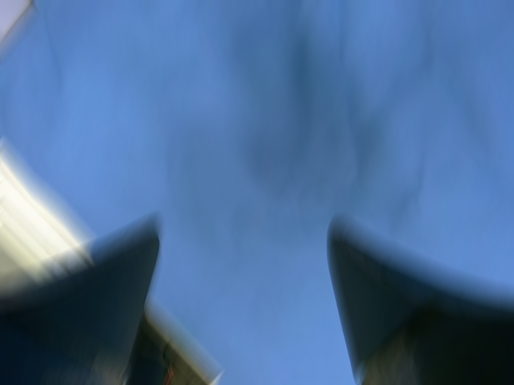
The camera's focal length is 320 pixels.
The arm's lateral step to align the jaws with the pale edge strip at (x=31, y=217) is 21 cm left.
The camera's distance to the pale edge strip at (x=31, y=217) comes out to 29 cm.
